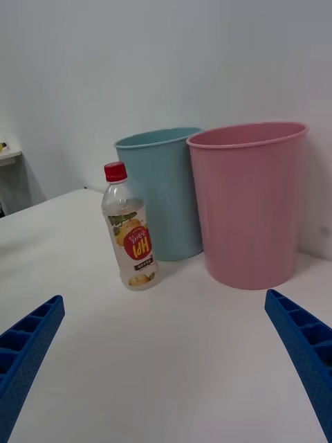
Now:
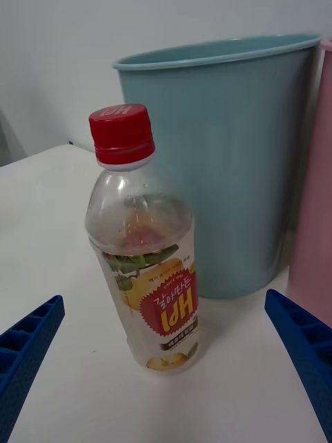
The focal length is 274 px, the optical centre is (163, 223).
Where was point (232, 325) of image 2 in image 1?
[176, 270]
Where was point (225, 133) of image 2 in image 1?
[159, 171]
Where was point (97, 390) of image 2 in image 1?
[104, 298]
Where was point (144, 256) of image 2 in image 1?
[123, 216]
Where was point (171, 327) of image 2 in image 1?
[138, 255]
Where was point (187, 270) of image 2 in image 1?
[143, 226]
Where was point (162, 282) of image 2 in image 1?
[132, 229]
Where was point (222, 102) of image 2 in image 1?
[155, 159]
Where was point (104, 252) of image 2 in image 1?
[108, 216]
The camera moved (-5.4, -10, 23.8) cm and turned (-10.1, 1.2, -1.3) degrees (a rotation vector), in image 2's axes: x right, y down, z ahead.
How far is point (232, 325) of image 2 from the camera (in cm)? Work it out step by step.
Match in image 1: (176, 270)
Lens distortion: small
Corrected for the turn = (176, 270) rotated by (10.1, -1.2, 1.3) degrees = (170, 221)
Shift in y = 221 − 325 = -104 px
Pixels from centre = 221 − 223 = -2 px
Depth = (focal length × move down − pixels from centre × move ahead) ÷ shift = (274 × (-10) − (-2) × 23.8) ÷ (-104) = (-2740 − (-47.6)) ÷ (-104) = -2692.4 ÷ (-104) = 25.9 cm
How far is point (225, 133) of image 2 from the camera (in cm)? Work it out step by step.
Match in image 1: (159, 171)
Lens distortion: small
Corrected for the turn = (159, 171) rotated by (10.1, -1.2, 1.3) degrees = (155, 118)
Shift in x = 155 − 225 = -70 px
Pixels from centre = 155 − 163 = -8 px
Depth = (focal length × move right − pixels from centre × move ahead) ÷ shift = (274 × (-5.4) − (-8) × 23.8) ÷ (-70) = (-1479.6 − (-190.4)) ÷ (-70) = -1289.2 ÷ (-70) = 18.4 cm
